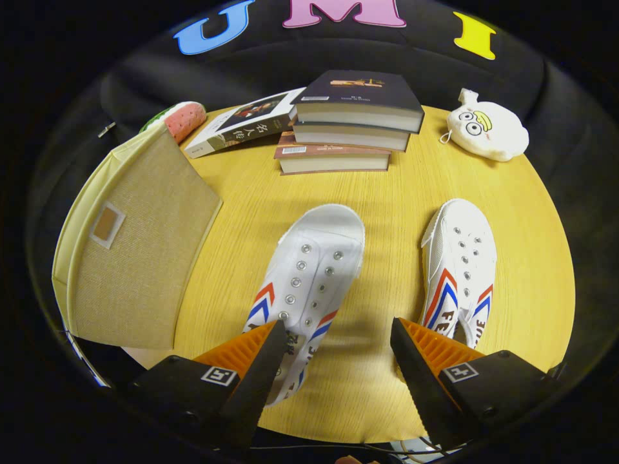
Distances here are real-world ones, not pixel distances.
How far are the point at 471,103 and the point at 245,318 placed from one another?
1.888 ft

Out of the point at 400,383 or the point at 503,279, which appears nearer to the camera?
the point at 400,383

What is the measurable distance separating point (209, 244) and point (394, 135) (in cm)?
31.4

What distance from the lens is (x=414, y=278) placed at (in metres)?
0.209

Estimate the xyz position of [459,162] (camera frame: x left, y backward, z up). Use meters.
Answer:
(-0.265, -0.295, 0.153)

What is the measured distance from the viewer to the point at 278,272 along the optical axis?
200mm

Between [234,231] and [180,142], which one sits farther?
[180,142]

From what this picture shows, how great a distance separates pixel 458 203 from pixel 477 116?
0.257 metres

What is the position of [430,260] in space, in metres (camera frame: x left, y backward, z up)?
(-0.116, -0.180, -0.032)

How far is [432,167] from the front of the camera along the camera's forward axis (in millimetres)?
294

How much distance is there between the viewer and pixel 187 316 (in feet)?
0.775

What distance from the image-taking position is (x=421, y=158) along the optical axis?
309 millimetres

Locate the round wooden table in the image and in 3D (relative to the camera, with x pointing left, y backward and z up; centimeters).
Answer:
[385,212], at (-9.9, -26.2, 2.9)

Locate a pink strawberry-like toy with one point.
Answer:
(182, 119)

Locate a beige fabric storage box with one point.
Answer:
(134, 251)

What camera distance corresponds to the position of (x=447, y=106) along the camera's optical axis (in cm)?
48.3

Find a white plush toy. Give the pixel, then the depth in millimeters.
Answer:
(489, 128), 232 millimeters

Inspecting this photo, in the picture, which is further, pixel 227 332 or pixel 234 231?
pixel 234 231

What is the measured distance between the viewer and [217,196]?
0.306m

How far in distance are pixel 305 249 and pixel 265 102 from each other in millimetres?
402

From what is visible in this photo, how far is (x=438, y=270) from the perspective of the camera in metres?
0.162
